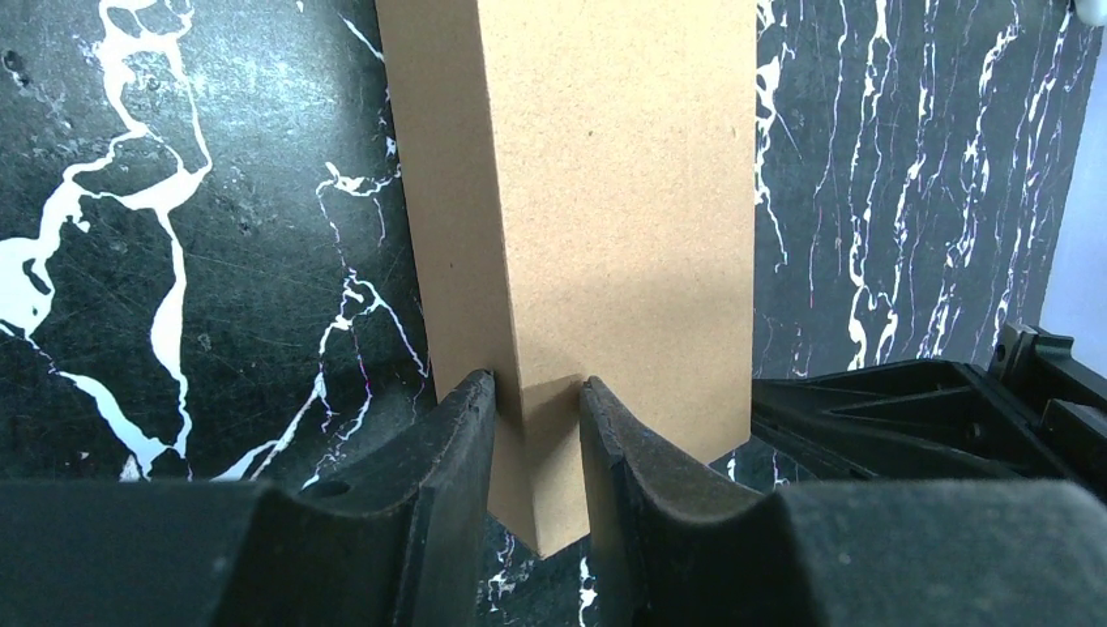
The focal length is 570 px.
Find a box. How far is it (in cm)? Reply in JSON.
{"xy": [575, 103], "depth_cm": 13.0}
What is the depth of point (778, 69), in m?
0.247
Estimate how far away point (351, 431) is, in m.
0.168
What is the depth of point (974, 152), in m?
0.389
